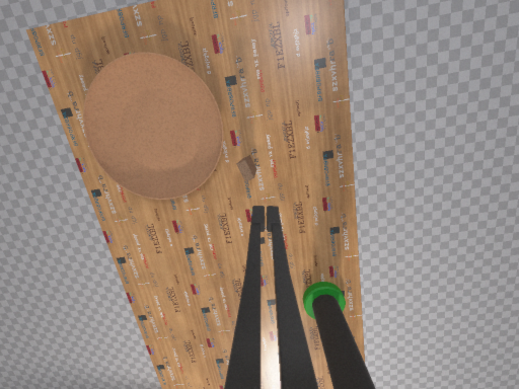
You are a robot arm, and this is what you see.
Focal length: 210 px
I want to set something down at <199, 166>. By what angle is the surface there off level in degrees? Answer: 23°.
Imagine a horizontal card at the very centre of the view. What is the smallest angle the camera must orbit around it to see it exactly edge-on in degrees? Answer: 75°.
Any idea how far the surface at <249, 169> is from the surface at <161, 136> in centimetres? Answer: 20 centimeters.
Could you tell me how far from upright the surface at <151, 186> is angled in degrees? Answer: 63°.
